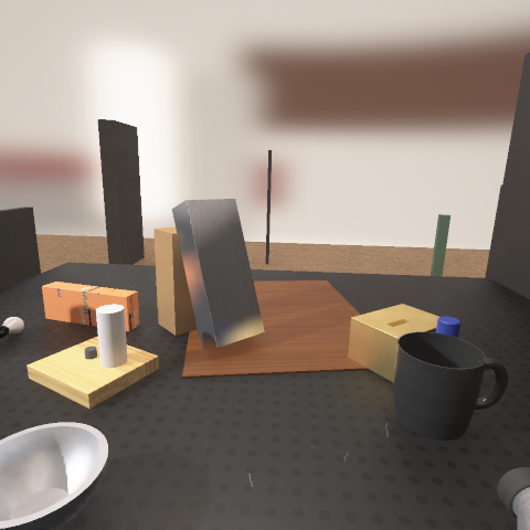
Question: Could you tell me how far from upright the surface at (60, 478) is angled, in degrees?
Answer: 48

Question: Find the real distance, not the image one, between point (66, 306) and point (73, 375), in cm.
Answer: 20

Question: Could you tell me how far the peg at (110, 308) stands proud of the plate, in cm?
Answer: 6

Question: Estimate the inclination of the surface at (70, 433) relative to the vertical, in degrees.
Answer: 12

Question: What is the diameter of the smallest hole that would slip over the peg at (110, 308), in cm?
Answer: 3

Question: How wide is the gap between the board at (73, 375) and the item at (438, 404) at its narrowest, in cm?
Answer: 26

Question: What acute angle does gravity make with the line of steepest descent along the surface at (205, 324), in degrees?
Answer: 1

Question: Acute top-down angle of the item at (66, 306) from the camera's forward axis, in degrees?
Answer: 74

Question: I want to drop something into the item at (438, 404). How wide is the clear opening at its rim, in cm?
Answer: 7

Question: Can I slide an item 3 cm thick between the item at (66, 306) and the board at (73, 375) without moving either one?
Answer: Yes.

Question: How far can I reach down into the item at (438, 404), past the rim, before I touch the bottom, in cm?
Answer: 7

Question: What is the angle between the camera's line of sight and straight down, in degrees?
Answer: 76

